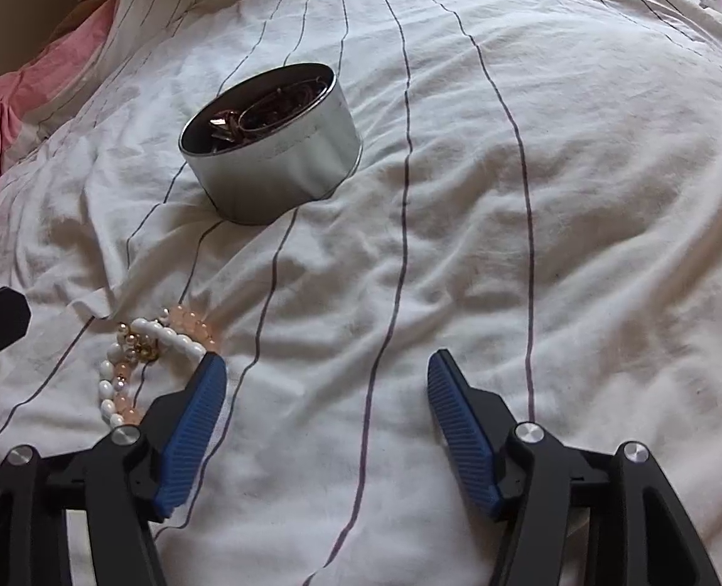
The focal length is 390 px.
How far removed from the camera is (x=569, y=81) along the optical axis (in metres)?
0.177

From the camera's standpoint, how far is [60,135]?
394 mm

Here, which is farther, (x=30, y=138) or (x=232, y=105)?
(x=30, y=138)

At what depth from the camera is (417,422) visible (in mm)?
118

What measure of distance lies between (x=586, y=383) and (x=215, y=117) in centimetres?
23.6

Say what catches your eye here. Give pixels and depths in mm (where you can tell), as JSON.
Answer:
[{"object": "bracelets", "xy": [149, 364]}, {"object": "tin", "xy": [272, 145], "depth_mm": 159}]

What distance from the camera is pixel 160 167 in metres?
0.231

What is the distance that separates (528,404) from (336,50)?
31.1 centimetres

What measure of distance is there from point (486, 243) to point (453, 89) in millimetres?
120

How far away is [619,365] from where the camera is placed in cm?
10.6

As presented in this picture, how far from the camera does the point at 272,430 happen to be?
12.4cm

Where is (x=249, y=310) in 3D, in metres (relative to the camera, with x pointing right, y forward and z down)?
(-0.045, 0.151, 0.008)

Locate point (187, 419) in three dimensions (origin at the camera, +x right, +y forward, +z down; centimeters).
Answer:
(-4.2, 8.5, 3.2)

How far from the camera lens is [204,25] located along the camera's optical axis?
1.689 feet

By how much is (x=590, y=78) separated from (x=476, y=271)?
0.505ft

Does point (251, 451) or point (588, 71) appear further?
point (588, 71)

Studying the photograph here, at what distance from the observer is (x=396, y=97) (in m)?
0.216

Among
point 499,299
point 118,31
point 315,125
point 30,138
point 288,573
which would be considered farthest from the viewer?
point 118,31
